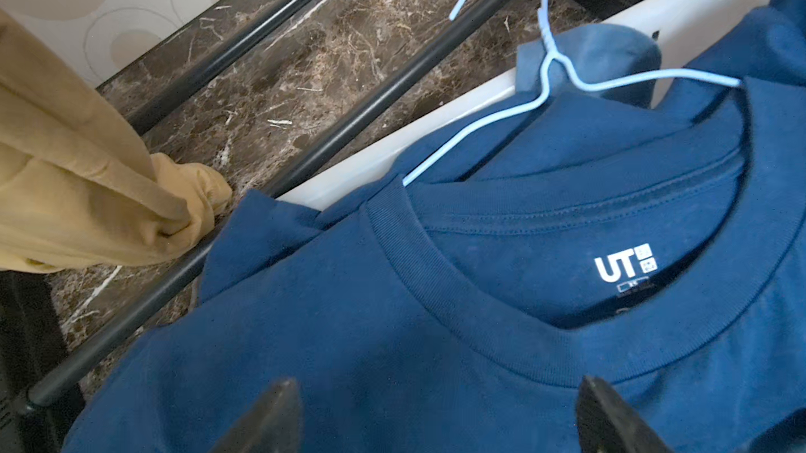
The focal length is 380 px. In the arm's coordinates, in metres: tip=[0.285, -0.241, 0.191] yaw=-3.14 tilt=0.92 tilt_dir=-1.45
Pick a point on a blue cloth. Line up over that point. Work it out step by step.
Blue cloth: pixel (745, 262)
Where the gripper would land: (462, 391)
Error right in the picture ≈ 0.109 m
Error up in the picture ≈ 0.041 m
Picture right, in the arm's axes = (cos(yaw), sin(yaw)) = (cos(-3.14), sin(-3.14)) = (-1.000, -0.002)
Picture up, in the arm's axes = (-sin(yaw), cos(yaw)) = (0.002, -1.000)
Move = error right × picture right + error up × picture up = 0.109 × (-1.000, -0.002) + 0.041 × (0.002, -1.000) = (-0.109, -0.041) m
Target = tip + move = (0.285, -0.241) + (-0.109, -0.041) = (0.176, -0.282) m
Distance to move = √((-0.109)² + (-0.041)²) = 0.116 m
Lined up before the move (within 0.02 m)? 0.116 ≥ 0.02, so no
